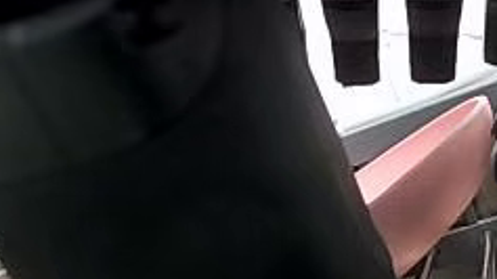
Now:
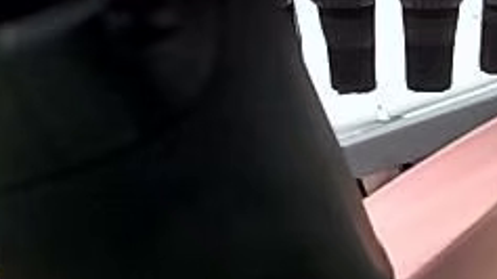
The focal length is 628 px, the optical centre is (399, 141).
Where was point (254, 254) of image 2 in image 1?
on the gripper
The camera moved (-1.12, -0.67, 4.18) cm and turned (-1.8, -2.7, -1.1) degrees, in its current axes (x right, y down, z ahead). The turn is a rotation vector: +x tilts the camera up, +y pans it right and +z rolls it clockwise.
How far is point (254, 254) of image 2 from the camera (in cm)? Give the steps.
In image 1: it moves with the camera, so can't triangulate
Depth: about 5.6 cm
